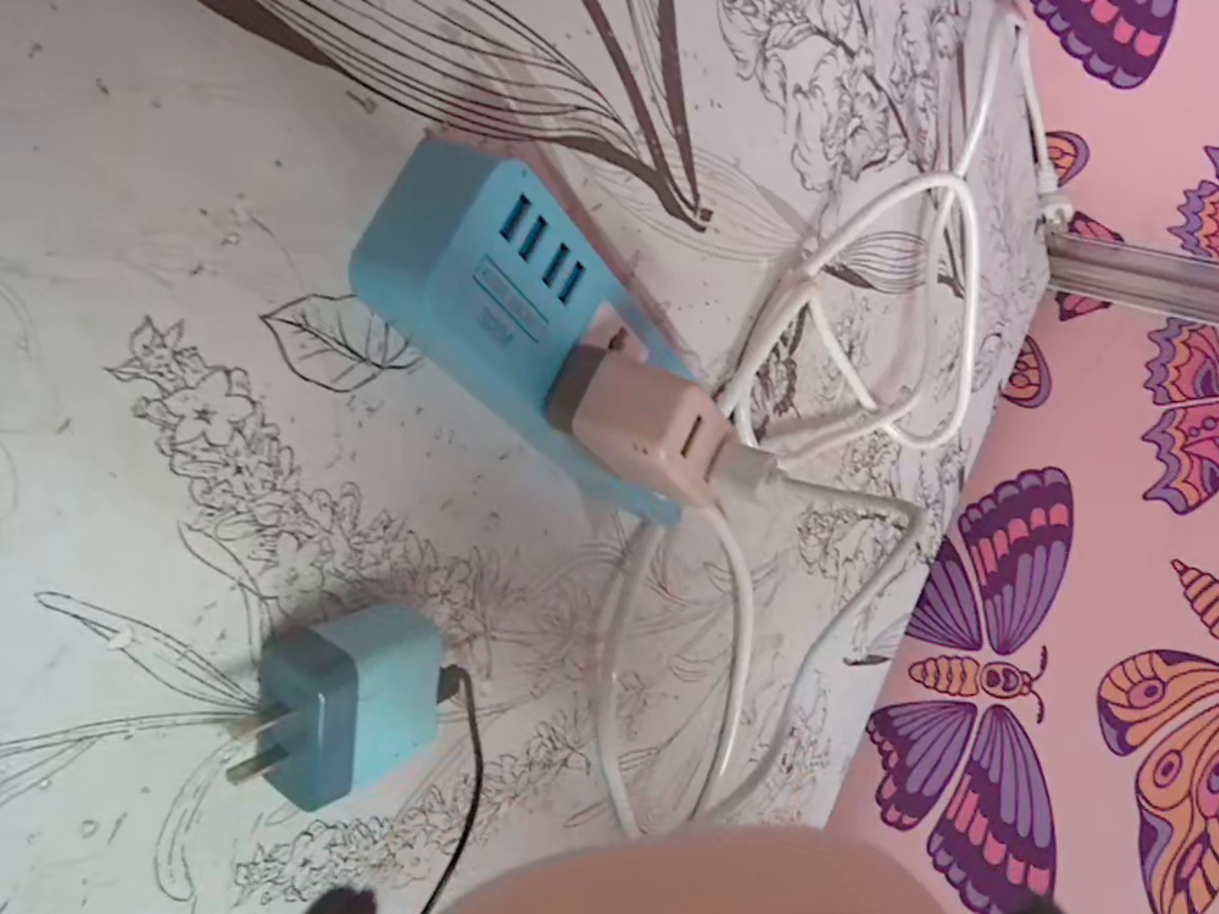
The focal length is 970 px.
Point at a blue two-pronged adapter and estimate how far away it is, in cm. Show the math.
Position in the image: (348, 700)
Edge pixels: (258, 692), (439, 722)
Size in pixels = sqrt((439 - 258)^2 + (722 - 692)^2) = 183 px
Actual size: about 5.1 cm
Depth = focal length * actual size / size in pixels = 970 * 5.1 / 183 = 27.0 cm
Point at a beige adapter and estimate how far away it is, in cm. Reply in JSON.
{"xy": [656, 433], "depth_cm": 27.1}
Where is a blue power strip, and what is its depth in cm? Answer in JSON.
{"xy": [505, 272], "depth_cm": 26.5}
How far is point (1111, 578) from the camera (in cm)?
73.2
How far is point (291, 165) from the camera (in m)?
0.240
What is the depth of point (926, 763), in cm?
73.1
